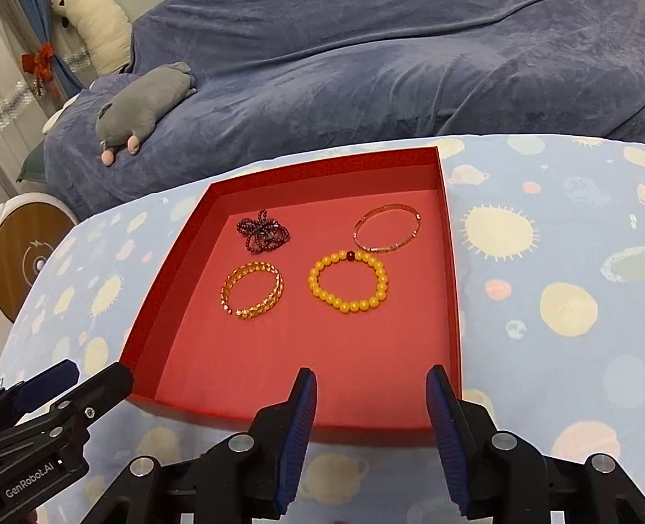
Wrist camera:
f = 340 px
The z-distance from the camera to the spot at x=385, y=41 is 90.5 centimetres.
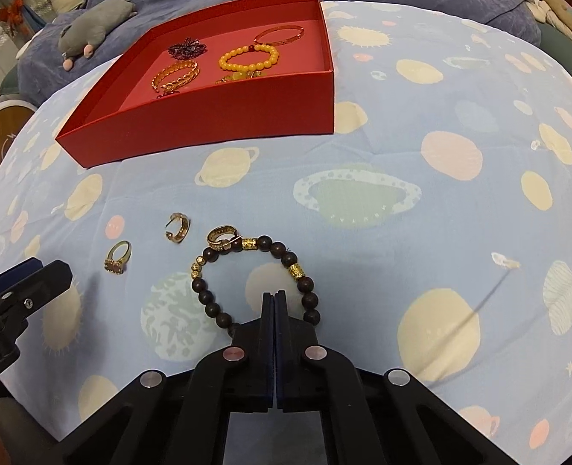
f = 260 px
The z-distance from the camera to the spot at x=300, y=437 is 9.5 centimetres.
